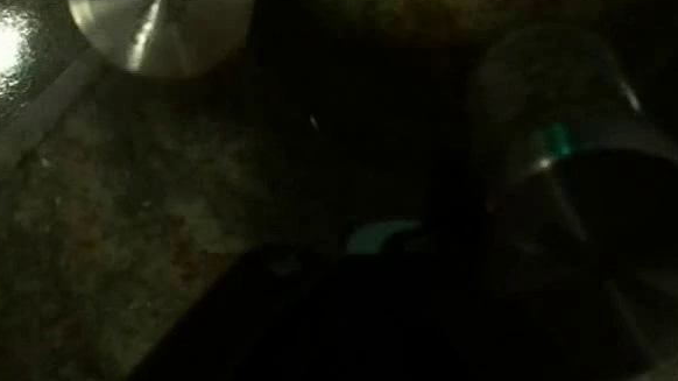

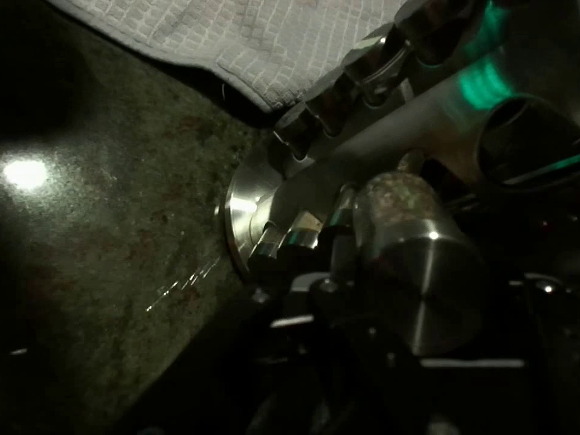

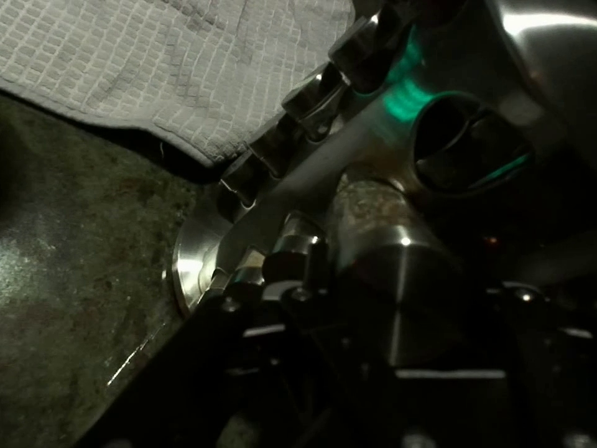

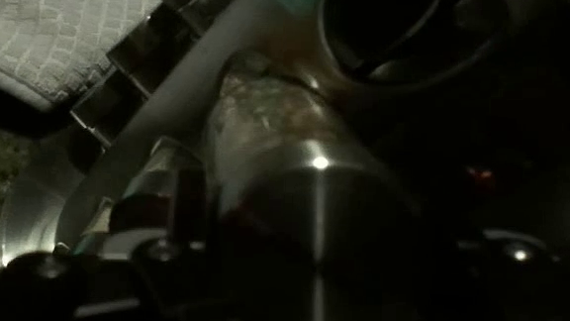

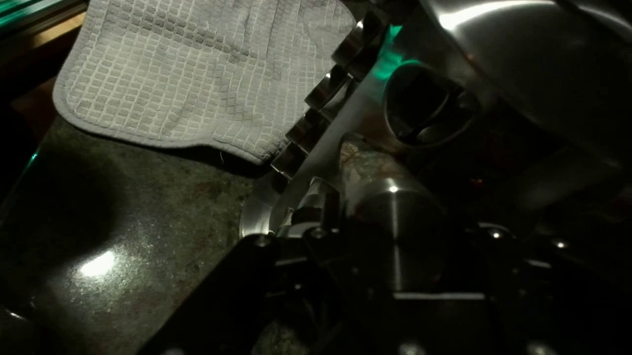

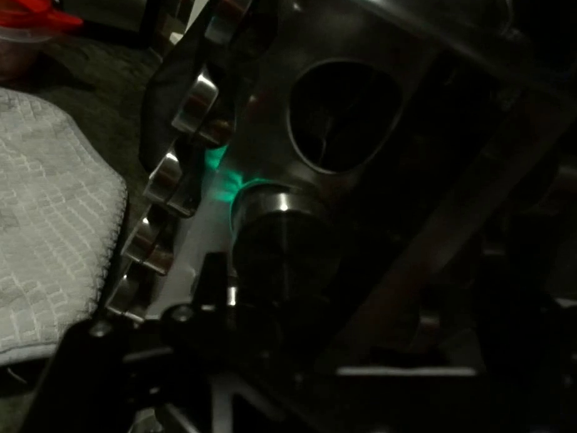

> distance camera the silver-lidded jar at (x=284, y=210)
17.5 centimetres.
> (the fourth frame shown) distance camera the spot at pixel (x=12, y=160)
42.5 centimetres.
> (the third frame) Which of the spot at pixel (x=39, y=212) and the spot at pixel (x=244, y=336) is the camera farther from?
The spot at pixel (x=39, y=212).
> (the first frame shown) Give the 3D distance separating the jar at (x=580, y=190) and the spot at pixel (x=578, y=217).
0.5 centimetres.
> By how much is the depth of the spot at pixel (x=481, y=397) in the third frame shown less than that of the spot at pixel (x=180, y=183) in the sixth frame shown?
19.5 centimetres.
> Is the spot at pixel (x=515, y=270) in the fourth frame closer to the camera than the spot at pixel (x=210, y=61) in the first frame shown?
Yes.
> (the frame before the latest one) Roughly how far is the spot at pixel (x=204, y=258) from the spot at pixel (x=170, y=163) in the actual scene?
12.2 centimetres.
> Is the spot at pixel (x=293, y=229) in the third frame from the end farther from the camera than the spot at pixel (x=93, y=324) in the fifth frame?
No.
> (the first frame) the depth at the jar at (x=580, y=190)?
13.6 centimetres.
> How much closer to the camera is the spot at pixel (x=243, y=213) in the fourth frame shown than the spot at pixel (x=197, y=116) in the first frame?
17.8 centimetres.
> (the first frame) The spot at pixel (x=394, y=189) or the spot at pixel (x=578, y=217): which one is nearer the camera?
The spot at pixel (x=578, y=217).
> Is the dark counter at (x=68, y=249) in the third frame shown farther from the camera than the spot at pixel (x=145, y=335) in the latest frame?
Yes.
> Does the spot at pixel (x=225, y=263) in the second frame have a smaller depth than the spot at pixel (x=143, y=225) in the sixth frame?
No.
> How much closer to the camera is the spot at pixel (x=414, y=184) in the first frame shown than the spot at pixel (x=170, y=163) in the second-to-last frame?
10.9 centimetres.
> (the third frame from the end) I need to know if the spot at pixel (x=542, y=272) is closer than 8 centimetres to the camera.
No.
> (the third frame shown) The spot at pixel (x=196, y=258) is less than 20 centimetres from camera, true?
No.
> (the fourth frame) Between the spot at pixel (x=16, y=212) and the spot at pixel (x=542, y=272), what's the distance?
32.0 centimetres.
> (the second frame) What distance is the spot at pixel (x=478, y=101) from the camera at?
19.7 centimetres.
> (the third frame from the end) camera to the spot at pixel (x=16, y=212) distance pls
38.7 centimetres.
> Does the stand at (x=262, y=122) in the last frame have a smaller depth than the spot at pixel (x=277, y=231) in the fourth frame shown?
No.
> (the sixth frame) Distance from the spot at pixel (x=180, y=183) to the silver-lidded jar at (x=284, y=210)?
13.0 centimetres.
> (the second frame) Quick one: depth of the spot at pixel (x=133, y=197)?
38.9 centimetres.
